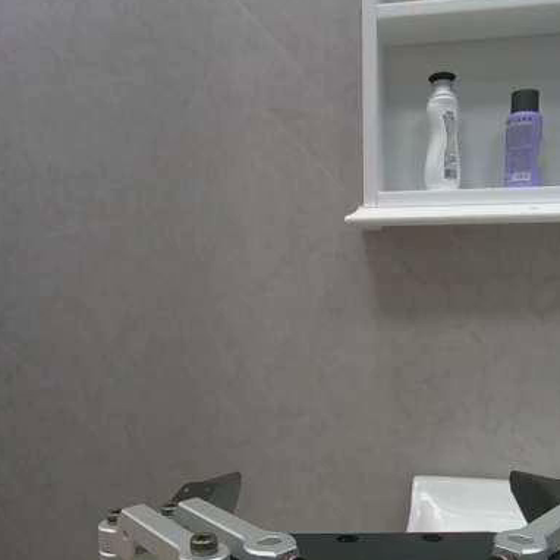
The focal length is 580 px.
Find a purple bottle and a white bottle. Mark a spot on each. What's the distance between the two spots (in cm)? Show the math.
Purple bottle: pixel (525, 122), depth ≈ 68.1 cm
White bottle: pixel (443, 160), depth ≈ 70.5 cm
Offset in the image plane ≈ 10.2 cm
Depth offset = 70.5 - 68.1 = 2.4 cm
Straight-line distance = √(offset in the image plane² + depth offset²) = √(10.2² + 2.4²) = 10.5 cm
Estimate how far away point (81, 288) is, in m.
0.898
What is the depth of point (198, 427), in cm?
90.0
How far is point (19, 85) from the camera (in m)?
0.866
